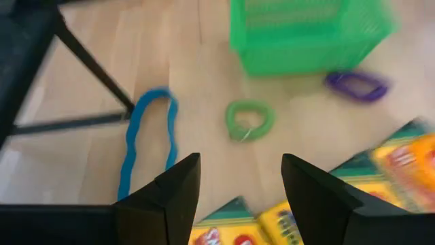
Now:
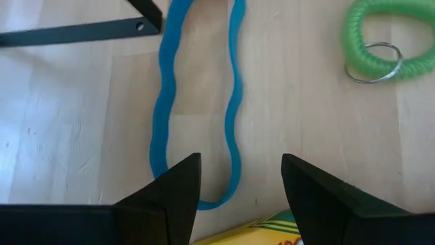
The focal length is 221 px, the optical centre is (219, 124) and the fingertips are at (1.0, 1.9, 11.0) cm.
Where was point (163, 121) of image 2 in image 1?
[127, 174]
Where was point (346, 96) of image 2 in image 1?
[231, 150]
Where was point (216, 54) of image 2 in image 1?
[160, 134]
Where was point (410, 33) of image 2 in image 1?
[256, 118]
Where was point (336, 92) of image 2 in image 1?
[226, 149]
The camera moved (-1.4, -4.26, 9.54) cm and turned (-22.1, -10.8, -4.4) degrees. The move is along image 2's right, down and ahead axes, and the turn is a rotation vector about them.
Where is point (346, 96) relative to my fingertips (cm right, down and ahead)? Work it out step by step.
In image 1: (231, 150)
Lens distortion: small
With the camera's turn undone = (231, 150) rotated by (22.1, 10.8, 4.4) degrees = (276, 65)
Parallax in x = 276 - 346 = -70 px
Pixels from centre = 276 - 219 = 57 px
Depth = (focal length * move right - pixels from centre * move ahead) / parallax = (221 * (-1.4) - 57 * 9.54) / (-70) = (-309.4 - 543.78) / (-70) = -853.18 / (-70) = 12.2 cm
Right of the camera = (x - centre x) * depth / focal length = (346 - 219) * 12.2 / 221 = 7.0 cm
Down from the camera = (y - centre y) * depth / focal length = (96 - 124) * 12.2 / 221 = -1.5 cm
From the fingertips = (right, down, depth) - fingertips = (7.0, -1.5, 12.2) - (1.0, 1.9, 11.0) = (6.0, -3.4, 1.2) cm
Between the fingers? no
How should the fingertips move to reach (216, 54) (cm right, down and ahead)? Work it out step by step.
In image 1: (160, 134)
Lens distortion: small, but the parallax is too slight for a reliable depth
Depth ≈ 15.0 cm
Right of the camera = (x - centre x) * depth / focal length = (216 - 219) * 15.0 / 221 = -0.2 cm
Down from the camera = (y - centre y) * depth / focal length = (54 - 124) * 15.0 / 221 = -4.8 cm
From the fingertips = (right, down, depth) - fingertips = (-0.2, -4.8, 15.0) - (1.0, 1.9, 11.0) = (-1.2, -6.7, 4.0) cm
Between the fingers? no
